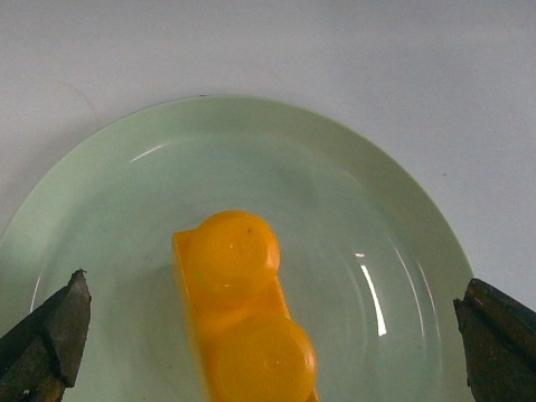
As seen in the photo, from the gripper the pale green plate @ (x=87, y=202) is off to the left.
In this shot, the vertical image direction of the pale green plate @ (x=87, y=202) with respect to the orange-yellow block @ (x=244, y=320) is up.
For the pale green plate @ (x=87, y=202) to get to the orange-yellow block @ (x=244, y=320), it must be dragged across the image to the right.
